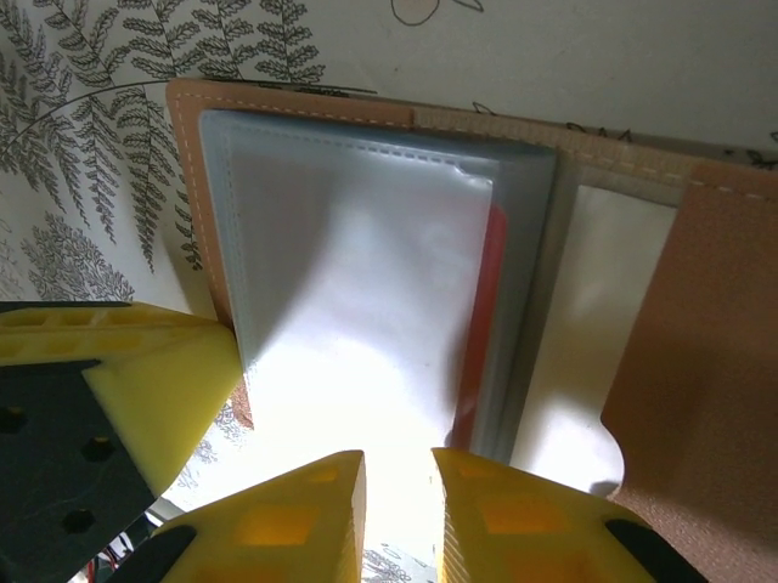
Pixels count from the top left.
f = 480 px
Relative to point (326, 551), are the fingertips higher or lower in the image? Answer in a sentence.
In the image, the fingertips appear higher than point (326, 551).
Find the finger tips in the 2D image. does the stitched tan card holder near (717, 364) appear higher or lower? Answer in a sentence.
The stitched tan card holder near (717, 364) is higher in the 2D image.
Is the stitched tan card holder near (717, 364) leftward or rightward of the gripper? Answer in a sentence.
From the hand's current position, the stitched tan card holder near (717, 364) is to the right.
